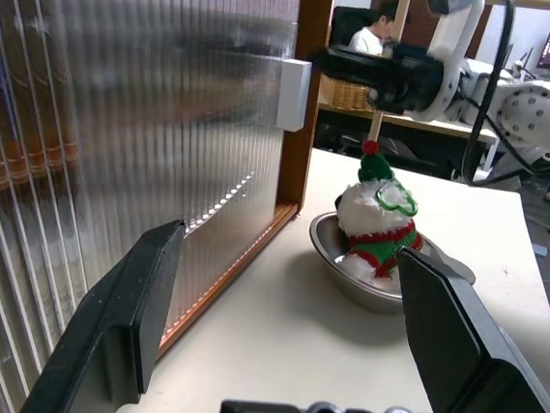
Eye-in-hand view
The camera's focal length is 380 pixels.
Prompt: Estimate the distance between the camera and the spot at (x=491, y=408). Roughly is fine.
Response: 7 cm

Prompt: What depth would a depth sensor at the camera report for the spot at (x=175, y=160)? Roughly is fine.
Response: 22 cm

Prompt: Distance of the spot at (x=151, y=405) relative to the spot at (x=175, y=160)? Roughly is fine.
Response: 16 cm

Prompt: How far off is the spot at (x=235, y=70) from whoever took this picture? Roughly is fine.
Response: 25 cm

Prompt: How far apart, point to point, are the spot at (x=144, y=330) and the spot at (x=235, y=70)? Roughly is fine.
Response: 21 cm

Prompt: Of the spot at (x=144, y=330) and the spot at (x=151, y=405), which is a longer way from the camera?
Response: The spot at (x=151, y=405)

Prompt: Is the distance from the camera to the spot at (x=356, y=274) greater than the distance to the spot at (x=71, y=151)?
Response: Yep

